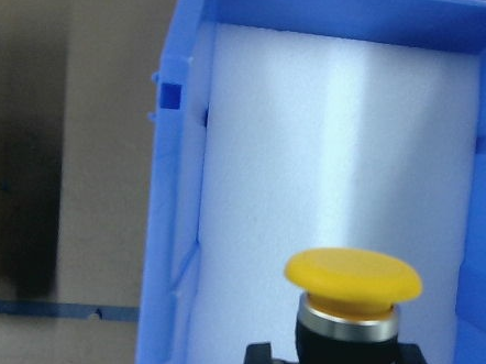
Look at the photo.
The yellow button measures 1.6 inches across.
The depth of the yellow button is 5.8 inches.
